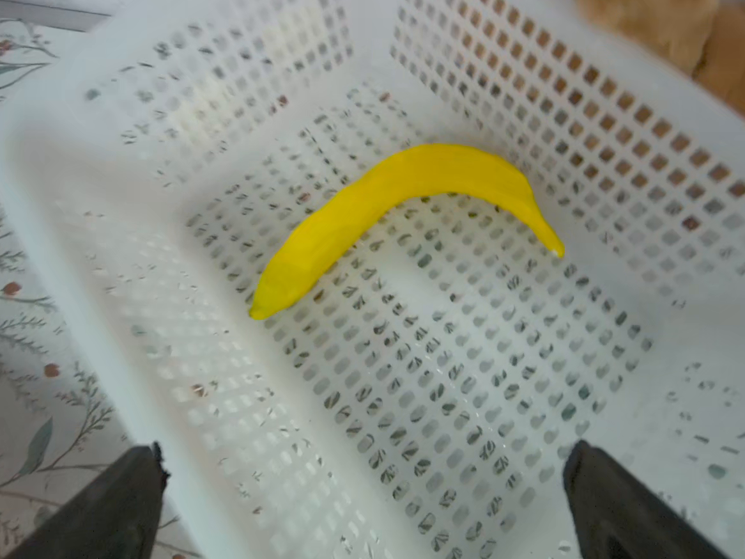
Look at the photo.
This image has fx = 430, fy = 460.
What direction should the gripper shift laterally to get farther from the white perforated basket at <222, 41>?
right
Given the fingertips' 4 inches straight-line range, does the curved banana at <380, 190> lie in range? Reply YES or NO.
NO
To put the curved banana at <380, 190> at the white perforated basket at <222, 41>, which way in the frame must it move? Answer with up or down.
up
